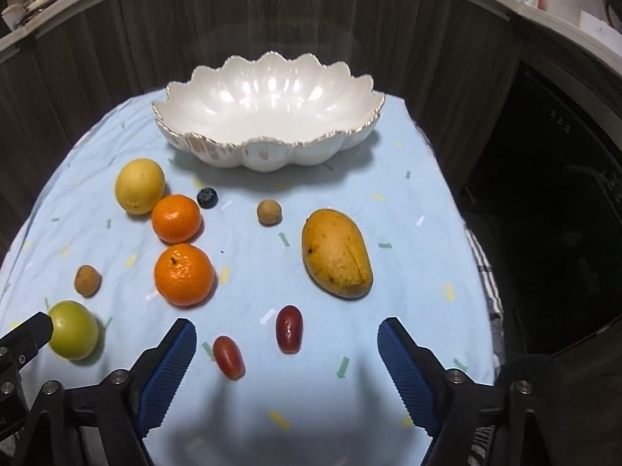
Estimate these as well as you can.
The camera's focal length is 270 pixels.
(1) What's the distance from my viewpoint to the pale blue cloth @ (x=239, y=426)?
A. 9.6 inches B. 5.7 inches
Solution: B
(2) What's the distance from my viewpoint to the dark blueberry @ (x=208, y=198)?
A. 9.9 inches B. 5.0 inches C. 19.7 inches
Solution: A
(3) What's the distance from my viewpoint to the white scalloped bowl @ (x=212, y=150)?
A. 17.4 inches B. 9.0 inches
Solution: B
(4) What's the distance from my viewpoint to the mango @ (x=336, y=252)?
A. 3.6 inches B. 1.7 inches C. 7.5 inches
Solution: C
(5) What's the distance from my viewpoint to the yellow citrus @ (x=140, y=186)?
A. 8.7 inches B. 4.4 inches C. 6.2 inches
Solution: A
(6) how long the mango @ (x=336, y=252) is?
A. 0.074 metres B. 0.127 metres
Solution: A
